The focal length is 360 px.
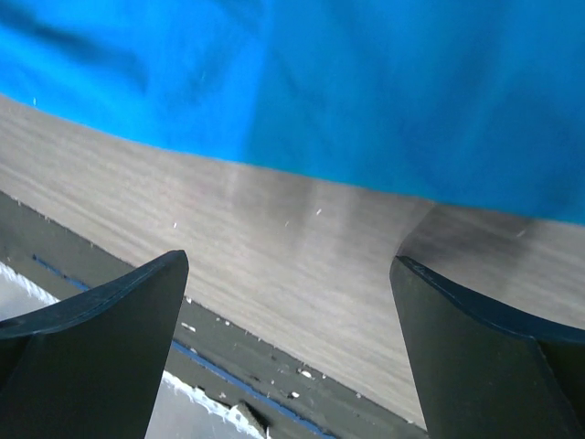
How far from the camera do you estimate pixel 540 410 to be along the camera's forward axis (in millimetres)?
63

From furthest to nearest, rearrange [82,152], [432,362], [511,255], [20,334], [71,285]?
[71,285] > [82,152] > [511,255] > [432,362] > [20,334]

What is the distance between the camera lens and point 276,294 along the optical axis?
0.644 ft

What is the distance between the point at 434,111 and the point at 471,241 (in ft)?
0.17

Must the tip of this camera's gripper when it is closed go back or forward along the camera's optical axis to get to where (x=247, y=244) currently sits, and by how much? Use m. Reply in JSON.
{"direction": "forward", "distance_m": 0.038}

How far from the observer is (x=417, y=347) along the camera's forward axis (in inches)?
4.62

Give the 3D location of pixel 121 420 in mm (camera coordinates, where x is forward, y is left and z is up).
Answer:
(95, 46, -54)

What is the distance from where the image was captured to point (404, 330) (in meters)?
0.13

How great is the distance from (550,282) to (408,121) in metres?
0.08

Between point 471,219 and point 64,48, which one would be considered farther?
point 64,48

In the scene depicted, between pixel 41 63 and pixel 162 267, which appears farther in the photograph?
pixel 41 63

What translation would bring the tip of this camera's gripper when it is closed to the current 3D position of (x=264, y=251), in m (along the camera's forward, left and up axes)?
(0.035, 0.012, 0.002)

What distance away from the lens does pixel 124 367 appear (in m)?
0.10

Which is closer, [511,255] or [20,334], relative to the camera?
[20,334]

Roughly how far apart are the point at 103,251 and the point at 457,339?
24.8 cm

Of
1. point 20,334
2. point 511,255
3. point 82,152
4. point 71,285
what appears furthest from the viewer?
point 71,285

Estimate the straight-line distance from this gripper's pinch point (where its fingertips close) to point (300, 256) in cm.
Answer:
2.6

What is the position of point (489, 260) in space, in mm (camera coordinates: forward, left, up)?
(132, -73, -15)

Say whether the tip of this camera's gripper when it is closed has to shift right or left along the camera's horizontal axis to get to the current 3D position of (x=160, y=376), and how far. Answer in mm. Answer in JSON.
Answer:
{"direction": "left", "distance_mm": 44}

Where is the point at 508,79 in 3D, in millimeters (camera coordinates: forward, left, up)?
(100, -60, 39)

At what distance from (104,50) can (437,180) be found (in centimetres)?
15.0

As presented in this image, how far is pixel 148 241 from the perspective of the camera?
0.23 metres

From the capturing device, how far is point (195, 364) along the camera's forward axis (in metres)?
0.28

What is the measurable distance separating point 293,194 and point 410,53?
0.240 ft

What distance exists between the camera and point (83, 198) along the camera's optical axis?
0.24 m

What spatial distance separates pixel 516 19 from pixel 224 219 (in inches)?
5.61

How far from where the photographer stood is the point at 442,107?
111mm
